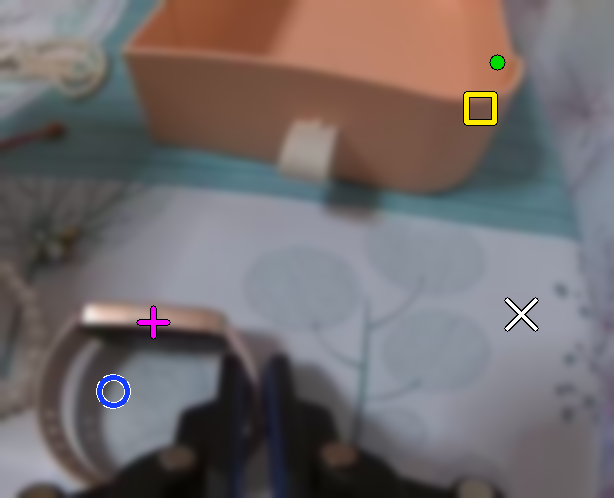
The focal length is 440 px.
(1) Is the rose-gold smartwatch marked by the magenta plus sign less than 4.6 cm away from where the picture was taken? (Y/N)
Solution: N.
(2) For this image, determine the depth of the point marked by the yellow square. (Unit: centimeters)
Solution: 12.6 cm.
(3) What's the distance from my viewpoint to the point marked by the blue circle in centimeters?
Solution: 12.4 cm.
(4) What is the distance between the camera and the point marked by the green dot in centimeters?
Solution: 15.4 cm.
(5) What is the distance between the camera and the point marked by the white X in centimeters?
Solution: 14.2 cm.
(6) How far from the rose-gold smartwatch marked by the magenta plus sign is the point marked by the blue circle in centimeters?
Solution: 3.5 cm.
